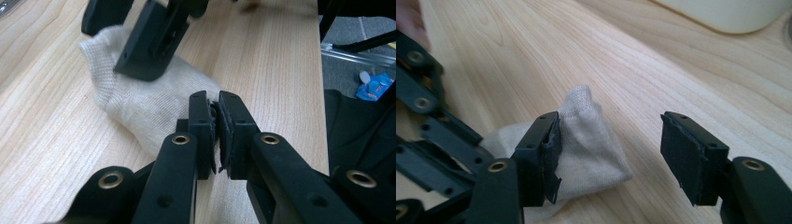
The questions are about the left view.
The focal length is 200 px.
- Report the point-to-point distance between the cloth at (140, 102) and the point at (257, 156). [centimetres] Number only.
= 6.2
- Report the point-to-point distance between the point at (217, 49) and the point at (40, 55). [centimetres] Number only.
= 13.7
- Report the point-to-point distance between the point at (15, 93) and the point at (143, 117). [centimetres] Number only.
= 10.4
